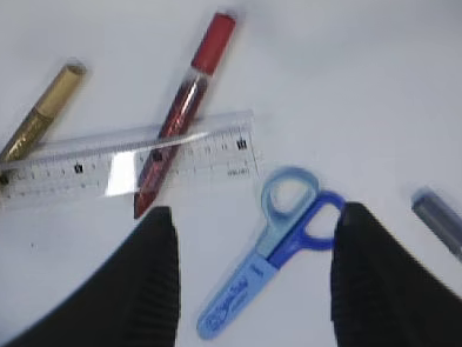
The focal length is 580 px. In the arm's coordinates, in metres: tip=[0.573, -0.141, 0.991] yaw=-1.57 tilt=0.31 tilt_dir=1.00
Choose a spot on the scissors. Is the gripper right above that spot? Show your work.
Scissors: pixel (285, 237)
Spot straight below the gripper: (339, 55)
Gap right in the image: about -0.025 m
Gap up in the image: about -0.102 m
Image right, in the arm's axes = (cos(yaw), sin(yaw)) = (cos(-1.57), sin(-1.57)) = (0.001, -1.000)
Image up, in the arm's axes = (-sin(yaw), cos(yaw)) = (1.000, 0.001)
Move = gap right * image right + gap up * image up = -0.025 * (0.001, -1.000) + (-0.102) * (1.000, 0.001) = (-0.102, 0.025) m
Goal = tip + move = (0.573, -0.141) + (-0.102, 0.025) = (0.471, -0.116) m
Length of the move = sqrt((-0.102)^2 + 0.025^2) = 0.105 m
Lined up (within 0.02 m)? 0.105 >= 0.02, so no
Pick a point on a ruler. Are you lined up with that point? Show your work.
Ruler: pixel (94, 166)
Spot straight below the gripper: (339, 55)
Gap right in the image: about -0.136 m
Gap up in the image: about -0.067 m
Image right, in the arm's axes = (cos(yaw), sin(yaw)) = (cos(-1.57), sin(-1.57)) = (0.001, -1.000)
Image up, in the arm's axes = (-sin(yaw), cos(yaw)) = (1.000, 0.001)
Move = gap right * image right + gap up * image up = -0.136 * (0.001, -1.000) + (-0.067) * (1.000, 0.001) = (-0.067, 0.136) m
Goal = tip + move = (0.573, -0.141) + (-0.067, 0.136) = (0.506, -0.005) m
Length of the move = sqrt((-0.067)^2 + 0.136^2) = 0.152 m
Lined up (within 0.02 m)? 0.152 >= 0.02, so no
